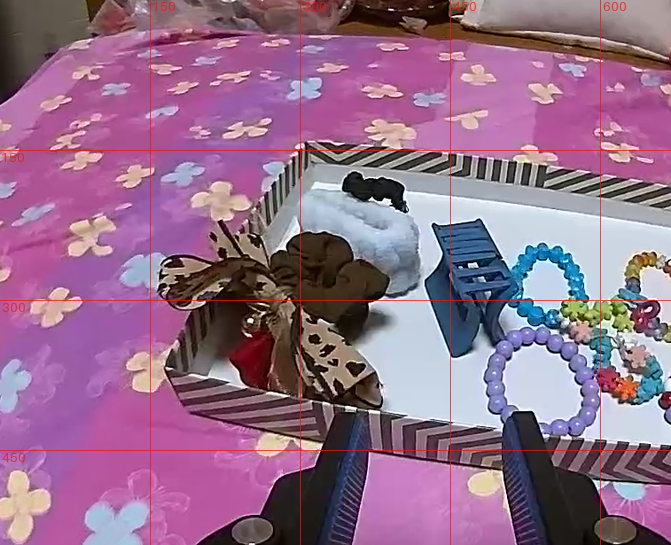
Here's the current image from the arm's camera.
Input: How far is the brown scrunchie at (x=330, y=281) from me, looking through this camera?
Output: 281 mm
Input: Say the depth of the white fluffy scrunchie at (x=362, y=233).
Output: 302 mm
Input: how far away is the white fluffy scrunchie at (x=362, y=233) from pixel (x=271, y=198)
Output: 88 mm
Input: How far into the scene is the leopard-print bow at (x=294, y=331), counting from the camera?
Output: 255 mm
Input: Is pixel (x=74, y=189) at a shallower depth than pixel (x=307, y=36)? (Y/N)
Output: Y
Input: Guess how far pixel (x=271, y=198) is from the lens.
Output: 362 mm
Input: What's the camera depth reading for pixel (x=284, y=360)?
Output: 248 mm
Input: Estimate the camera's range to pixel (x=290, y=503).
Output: 91 mm
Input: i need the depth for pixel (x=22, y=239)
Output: 413 mm
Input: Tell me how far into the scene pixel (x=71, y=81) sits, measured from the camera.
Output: 658 mm
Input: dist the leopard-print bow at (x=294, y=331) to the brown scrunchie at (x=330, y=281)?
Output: 38 mm
